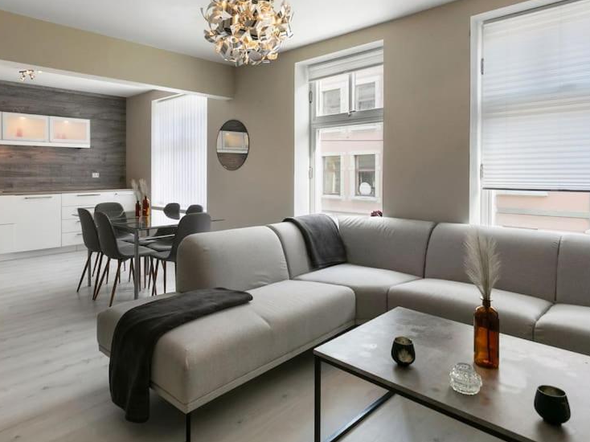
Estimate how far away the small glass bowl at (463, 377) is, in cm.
143.8
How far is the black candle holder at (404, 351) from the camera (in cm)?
161.3
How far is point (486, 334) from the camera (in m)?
1.607
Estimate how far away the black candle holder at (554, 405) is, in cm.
123.4
